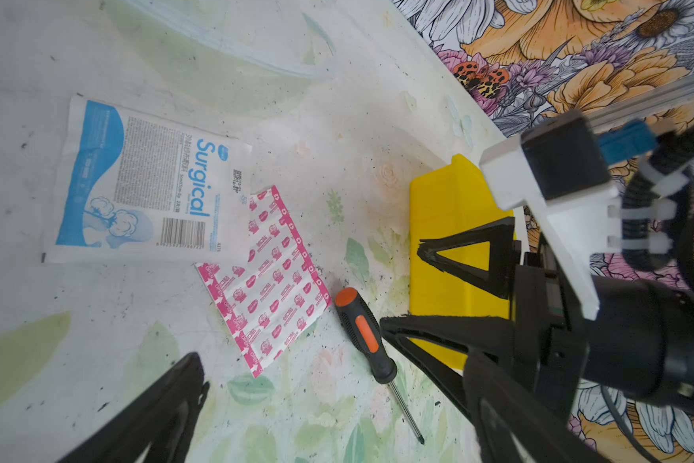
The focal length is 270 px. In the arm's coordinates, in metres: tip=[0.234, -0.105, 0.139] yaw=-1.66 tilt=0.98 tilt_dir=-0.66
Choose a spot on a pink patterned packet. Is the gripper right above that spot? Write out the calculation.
Pink patterned packet: pixel (269, 293)
Going straight down, the gripper lands at: (219, 340)
Offset right in the picture ≈ 0.034 m
Offset up in the picture ≈ 0.030 m
Picture right, in the arm's axes = (cos(yaw), sin(yaw)) = (cos(-1.66), sin(-1.66)) = (-0.089, -0.996)
Picture up, in the arm's axes = (-sin(yaw), cos(yaw)) = (0.996, -0.089)
Move = offset right * picture right + offset up * picture up = 0.034 * (-0.089, -0.996) + 0.030 * (0.996, -0.089) = (0.027, -0.037) m
Target = tip + move = (0.234, -0.105) + (0.027, -0.037) = (0.261, -0.142) m
Length of the move = sqrt(0.027^2 + (-0.037)^2) = 0.046 m
Lined up (within 0.02 m)? 0.046 >= 0.02, so no
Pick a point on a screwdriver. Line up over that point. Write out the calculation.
Screwdriver: pixel (356, 317)
Going straight down, the gripper lands at: (219, 340)
Offset right in the picture ≈ 0.108 m
Offset up in the picture ≈ 0.013 m
Picture right, in the arm's axes = (cos(yaw), sin(yaw)) = (cos(-1.66), sin(-1.66)) = (-0.089, -0.996)
Picture up, in the arm's axes = (-sin(yaw), cos(yaw)) = (0.996, -0.089)
Move = offset right * picture right + offset up * picture up = 0.108 * (-0.089, -0.996) + 0.013 * (0.996, -0.089) = (0.003, -0.109) m
Target = tip + move = (0.234, -0.105) + (0.003, -0.109) = (0.237, -0.214) m
Length of the move = sqrt(0.003^2 + (-0.109)^2) = 0.109 m
Lined up before the move (within 0.02 m)? 0.109 >= 0.02, so no
